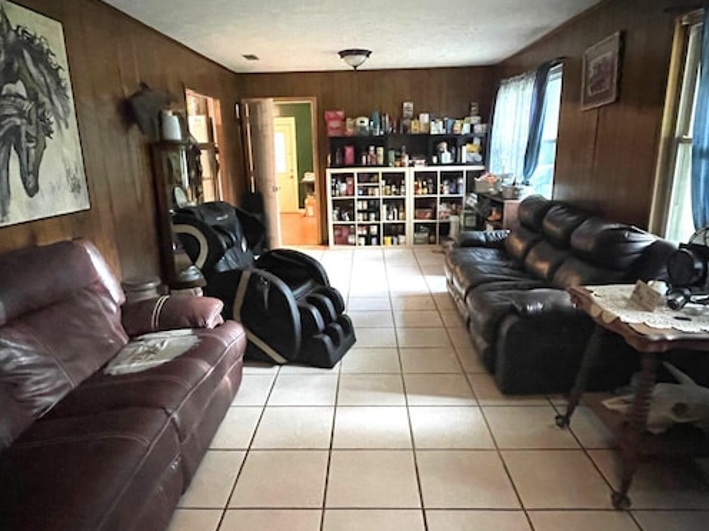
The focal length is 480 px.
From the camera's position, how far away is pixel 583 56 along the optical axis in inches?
143

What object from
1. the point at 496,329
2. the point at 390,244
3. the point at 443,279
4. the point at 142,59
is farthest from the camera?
the point at 390,244

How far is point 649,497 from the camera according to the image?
1866 mm

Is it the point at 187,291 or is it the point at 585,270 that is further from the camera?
the point at 187,291

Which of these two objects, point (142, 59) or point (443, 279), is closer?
point (142, 59)

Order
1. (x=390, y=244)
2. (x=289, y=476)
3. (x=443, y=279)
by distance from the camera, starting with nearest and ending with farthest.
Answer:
(x=289, y=476) < (x=443, y=279) < (x=390, y=244)

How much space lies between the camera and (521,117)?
198 inches

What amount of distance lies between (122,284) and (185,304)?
0.82 meters

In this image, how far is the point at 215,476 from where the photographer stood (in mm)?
2032

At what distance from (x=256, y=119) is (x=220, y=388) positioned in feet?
15.5

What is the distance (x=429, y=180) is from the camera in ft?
21.1

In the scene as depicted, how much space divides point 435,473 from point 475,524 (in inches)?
12.0

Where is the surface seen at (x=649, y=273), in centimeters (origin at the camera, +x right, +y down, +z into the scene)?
(154, 4, 249)

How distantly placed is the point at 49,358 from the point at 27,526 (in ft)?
2.95

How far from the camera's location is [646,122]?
111 inches

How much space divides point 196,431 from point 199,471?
25 centimetres

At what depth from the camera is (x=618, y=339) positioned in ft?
8.11

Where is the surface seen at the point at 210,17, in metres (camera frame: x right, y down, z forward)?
(-1.05, -1.81, 3.51)

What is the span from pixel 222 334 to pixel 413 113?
192 inches

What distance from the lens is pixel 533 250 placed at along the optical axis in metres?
3.65

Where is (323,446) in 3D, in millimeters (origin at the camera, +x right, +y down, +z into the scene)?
(-144, 849, 2214)

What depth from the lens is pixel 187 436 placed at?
1849mm

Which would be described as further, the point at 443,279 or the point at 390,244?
the point at 390,244
